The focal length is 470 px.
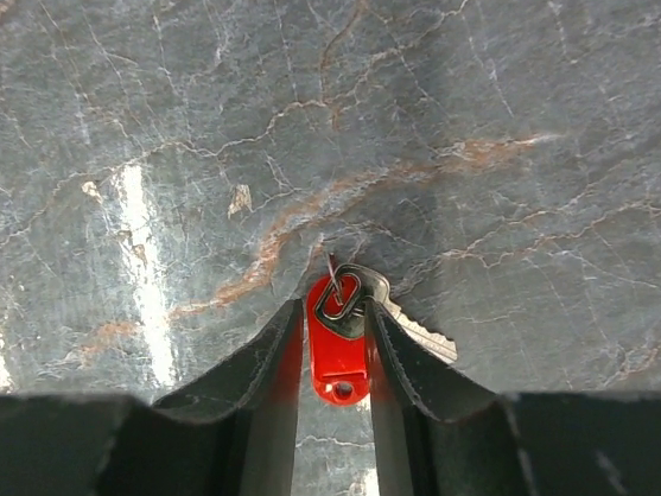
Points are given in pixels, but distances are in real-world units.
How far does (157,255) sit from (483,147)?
0.111 meters

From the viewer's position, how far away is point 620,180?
0.145m

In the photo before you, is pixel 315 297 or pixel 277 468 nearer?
pixel 277 468

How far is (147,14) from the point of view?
0.447 ft

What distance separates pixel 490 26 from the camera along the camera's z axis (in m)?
0.135

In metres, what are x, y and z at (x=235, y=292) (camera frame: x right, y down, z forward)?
(-0.032, 0.015, 0.157)

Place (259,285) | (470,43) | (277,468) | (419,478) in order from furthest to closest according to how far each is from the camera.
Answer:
(259,285) → (470,43) → (277,468) → (419,478)

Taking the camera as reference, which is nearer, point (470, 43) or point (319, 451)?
point (470, 43)

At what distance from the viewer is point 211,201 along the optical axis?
0.150m

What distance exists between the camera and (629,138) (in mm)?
141

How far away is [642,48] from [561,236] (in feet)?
0.198

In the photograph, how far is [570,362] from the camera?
0.161 metres

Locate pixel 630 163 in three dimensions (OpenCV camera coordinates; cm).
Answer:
(9.5, -2.7, 14.3)

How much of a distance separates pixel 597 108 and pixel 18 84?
17.7 centimetres

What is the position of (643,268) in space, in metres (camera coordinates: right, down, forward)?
(0.105, 0.007, 0.152)

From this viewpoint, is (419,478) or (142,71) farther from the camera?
(142,71)

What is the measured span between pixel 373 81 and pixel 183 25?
0.191ft

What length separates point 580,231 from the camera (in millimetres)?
149

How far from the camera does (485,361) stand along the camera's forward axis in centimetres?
16.1

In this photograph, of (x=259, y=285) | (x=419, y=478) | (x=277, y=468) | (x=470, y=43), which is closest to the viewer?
(x=419, y=478)

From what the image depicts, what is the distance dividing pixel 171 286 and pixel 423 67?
0.351 feet

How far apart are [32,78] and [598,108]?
17.3cm

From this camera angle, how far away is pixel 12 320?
162mm
